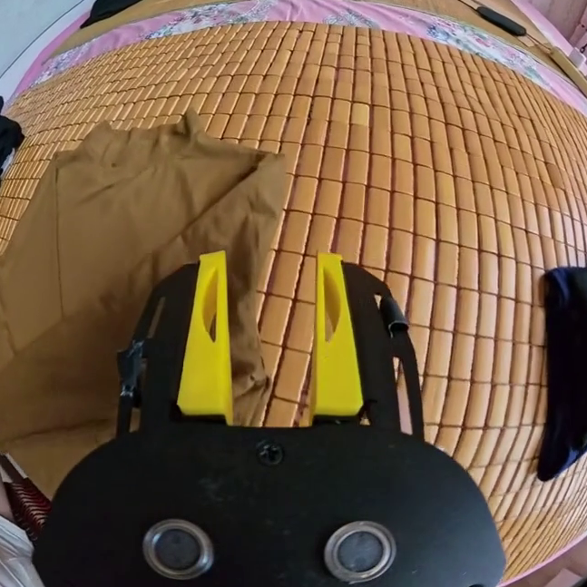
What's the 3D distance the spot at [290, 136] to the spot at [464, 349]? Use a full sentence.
The segment joining the spot at [290, 136] and the spot at [464, 349] has a length of 279 mm.
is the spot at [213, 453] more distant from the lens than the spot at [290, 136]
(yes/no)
no
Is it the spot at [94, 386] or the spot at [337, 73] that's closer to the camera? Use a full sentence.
Comparing the spot at [94, 386] and the spot at [337, 73], the smaller distance from the camera belongs to the spot at [94, 386].
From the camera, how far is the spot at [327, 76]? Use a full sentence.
The camera is separated from the spot at [327, 76] by 266 mm.
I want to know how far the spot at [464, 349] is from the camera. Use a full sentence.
The camera is separated from the spot at [464, 349] by 202 mm.
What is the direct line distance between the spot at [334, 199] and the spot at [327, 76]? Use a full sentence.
Measured point to point, the spot at [334, 199] and the spot at [327, 76] are 204 mm apart.
